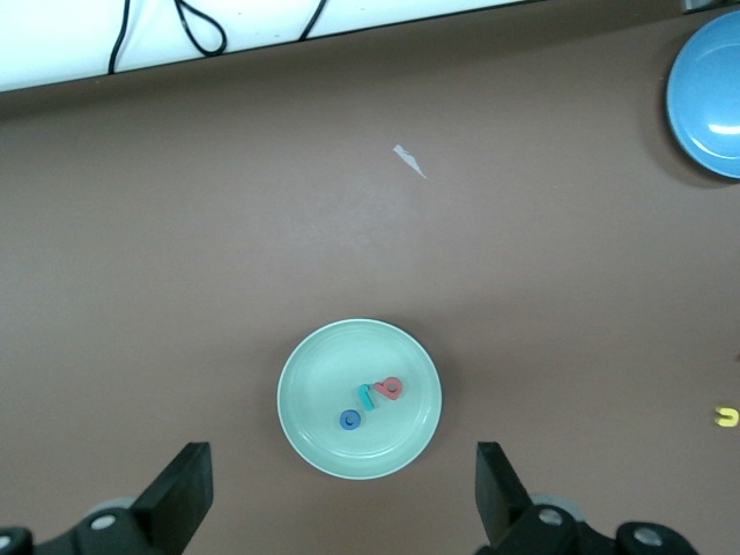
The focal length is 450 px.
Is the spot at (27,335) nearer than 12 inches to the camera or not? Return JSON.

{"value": false}

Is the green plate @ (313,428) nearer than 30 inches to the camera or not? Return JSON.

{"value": true}

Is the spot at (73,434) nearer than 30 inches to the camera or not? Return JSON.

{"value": true}

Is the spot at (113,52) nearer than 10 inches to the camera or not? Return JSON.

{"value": false}

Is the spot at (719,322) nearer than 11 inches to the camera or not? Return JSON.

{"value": false}

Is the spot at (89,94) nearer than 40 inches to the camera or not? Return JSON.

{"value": true}

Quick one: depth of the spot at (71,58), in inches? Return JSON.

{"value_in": 21.1}

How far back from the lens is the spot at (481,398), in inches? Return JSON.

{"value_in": 22.2}

